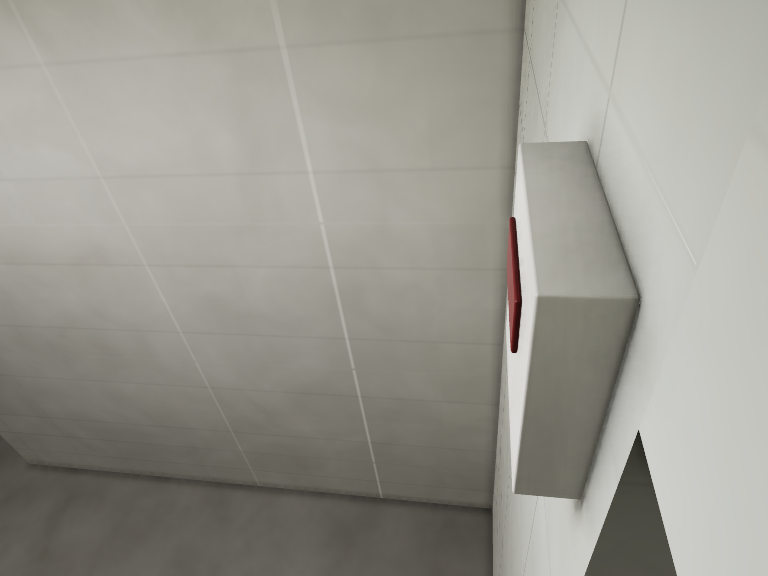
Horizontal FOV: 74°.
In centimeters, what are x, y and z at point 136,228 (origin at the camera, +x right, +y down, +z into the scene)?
(-72.6, -17.5, 148.1)

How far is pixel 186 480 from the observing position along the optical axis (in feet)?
8.208

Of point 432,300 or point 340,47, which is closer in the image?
point 340,47

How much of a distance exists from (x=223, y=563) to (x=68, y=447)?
0.997 m

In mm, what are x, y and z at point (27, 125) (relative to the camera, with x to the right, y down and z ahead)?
(-923, -421, 1308)

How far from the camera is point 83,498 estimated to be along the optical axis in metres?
2.486

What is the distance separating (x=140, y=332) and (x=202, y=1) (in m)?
1.172

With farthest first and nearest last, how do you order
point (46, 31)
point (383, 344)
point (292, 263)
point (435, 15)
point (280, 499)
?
point (280, 499) → point (383, 344) → point (292, 263) → point (46, 31) → point (435, 15)

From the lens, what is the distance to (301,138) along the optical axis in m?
1.213

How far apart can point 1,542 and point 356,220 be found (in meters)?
2.414

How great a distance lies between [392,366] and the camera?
1.709 metres

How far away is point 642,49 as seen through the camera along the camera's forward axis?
251 millimetres

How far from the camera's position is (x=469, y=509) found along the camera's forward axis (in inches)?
88.26

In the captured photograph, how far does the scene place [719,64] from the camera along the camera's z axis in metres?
0.169

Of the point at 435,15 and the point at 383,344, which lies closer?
the point at 435,15

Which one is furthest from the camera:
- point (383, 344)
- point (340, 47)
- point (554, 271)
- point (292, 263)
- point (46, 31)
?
point (383, 344)

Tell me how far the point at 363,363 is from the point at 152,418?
1077mm

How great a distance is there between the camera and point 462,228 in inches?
51.52

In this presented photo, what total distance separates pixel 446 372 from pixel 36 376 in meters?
1.706

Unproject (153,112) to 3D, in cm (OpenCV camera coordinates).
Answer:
(-56.1, -42.7, 122.8)

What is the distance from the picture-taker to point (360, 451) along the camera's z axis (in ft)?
6.862

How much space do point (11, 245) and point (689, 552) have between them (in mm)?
1942

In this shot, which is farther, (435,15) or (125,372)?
(125,372)
